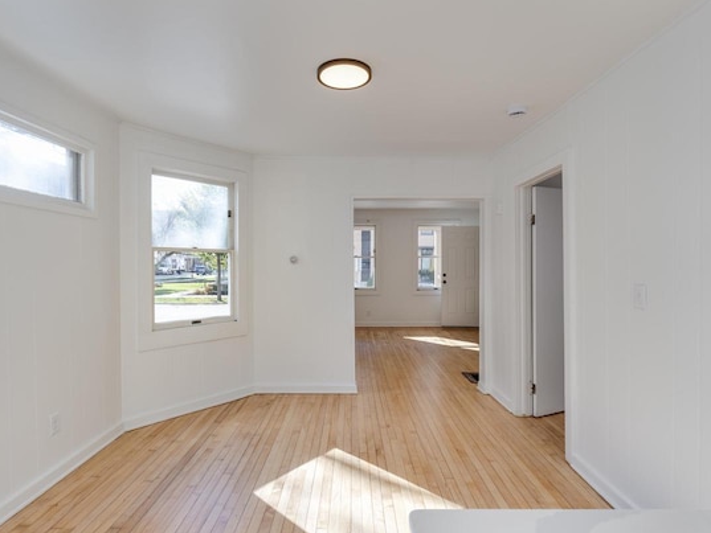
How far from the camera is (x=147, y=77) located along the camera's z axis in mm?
2169

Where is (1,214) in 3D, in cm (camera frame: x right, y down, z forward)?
(-181, -26, 193)

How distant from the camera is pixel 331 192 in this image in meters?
3.91

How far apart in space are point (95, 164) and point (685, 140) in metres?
3.36

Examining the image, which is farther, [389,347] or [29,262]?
[389,347]

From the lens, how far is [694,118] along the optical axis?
165 cm

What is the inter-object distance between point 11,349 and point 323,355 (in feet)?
8.20

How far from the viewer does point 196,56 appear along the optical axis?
1.95 metres

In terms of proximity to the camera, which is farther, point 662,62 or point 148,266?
point 148,266

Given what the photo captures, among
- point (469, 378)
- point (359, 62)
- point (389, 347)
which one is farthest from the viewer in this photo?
point (389, 347)

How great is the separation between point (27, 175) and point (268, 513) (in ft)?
7.53

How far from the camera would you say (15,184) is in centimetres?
206

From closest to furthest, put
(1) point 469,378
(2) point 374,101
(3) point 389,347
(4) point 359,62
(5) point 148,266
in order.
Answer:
1. (4) point 359,62
2. (2) point 374,101
3. (5) point 148,266
4. (1) point 469,378
5. (3) point 389,347

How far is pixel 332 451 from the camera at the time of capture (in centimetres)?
270

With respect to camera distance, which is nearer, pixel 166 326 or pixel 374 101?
pixel 374 101

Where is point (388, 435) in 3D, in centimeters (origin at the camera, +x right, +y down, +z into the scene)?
(25, 129, 297)

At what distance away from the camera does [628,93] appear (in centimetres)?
203

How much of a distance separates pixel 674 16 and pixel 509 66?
2.22 feet

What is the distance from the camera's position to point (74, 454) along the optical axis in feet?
7.96

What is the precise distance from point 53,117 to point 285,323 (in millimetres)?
2464

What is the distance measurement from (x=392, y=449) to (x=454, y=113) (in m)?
2.41

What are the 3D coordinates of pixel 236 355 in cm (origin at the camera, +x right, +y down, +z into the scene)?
(-115, 86, 372)

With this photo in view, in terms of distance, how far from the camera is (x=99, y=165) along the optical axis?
272 cm
